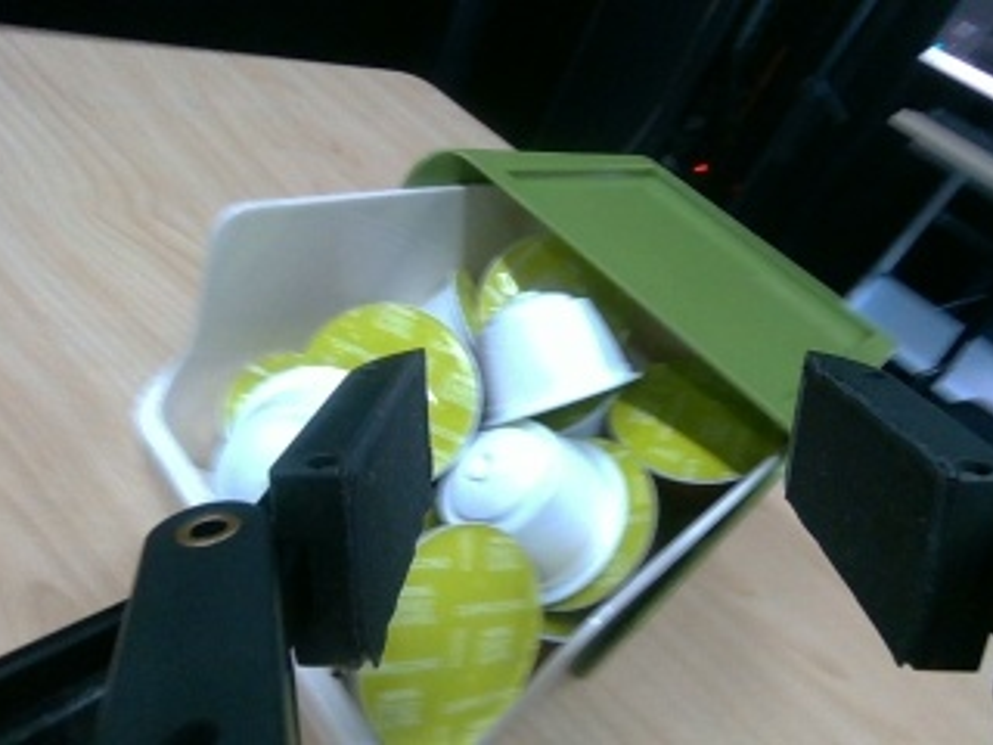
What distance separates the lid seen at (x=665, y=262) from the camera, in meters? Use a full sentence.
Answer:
The camera is separated from the lid seen at (x=665, y=262) by 0.23 meters.
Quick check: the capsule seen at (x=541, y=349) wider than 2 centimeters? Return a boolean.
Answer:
True
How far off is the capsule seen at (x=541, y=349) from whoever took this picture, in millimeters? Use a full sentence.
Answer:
Relative to the camera, the capsule seen at (x=541, y=349) sits at a depth of 192 millimeters.
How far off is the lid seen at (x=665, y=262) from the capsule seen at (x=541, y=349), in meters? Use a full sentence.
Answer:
A string stretched from the capsule seen at (x=541, y=349) to the lid seen at (x=665, y=262) would measure 0.06 meters.
